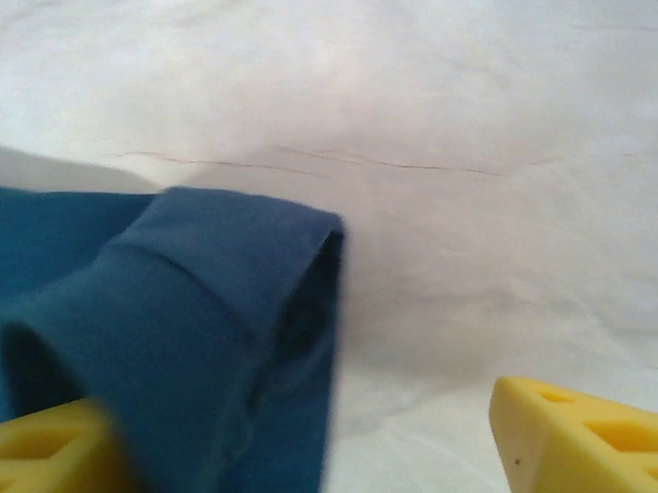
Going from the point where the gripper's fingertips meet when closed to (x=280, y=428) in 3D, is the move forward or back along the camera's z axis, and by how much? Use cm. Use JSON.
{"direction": "forward", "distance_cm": 2.9}

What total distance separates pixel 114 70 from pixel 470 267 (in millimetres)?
132

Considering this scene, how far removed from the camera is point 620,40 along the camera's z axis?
0.125 m

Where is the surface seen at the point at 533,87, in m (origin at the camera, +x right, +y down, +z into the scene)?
(0.066, -0.050, 0.126)

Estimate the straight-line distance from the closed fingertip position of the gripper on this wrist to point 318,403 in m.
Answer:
0.033

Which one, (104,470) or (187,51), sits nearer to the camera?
(104,470)

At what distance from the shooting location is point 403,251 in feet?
0.412

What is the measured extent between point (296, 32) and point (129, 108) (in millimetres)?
60

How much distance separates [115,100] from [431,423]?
0.144 meters

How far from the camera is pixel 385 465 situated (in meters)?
0.123

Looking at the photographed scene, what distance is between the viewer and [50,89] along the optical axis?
0.133 metres

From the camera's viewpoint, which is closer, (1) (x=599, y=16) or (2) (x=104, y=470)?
(2) (x=104, y=470)

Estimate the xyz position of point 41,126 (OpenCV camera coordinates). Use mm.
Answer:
(-93, -40, 132)

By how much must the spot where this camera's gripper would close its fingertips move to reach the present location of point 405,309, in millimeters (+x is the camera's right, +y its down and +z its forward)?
(24, -16, 32)

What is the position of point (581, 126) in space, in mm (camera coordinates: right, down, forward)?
(80, -38, 125)

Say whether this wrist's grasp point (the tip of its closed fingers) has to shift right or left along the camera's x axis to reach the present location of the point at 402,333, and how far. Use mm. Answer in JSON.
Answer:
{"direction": "right", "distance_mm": 23}

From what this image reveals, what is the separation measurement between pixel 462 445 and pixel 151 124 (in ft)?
0.462

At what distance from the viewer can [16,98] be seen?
133mm

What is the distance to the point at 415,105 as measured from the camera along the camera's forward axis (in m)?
0.127

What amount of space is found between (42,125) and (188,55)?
0.054 metres

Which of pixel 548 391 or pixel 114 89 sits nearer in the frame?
pixel 548 391

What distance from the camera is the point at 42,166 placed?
0.132 metres

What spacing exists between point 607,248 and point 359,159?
8.1 centimetres

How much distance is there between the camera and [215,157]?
0.129 meters

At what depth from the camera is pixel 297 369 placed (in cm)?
12.0
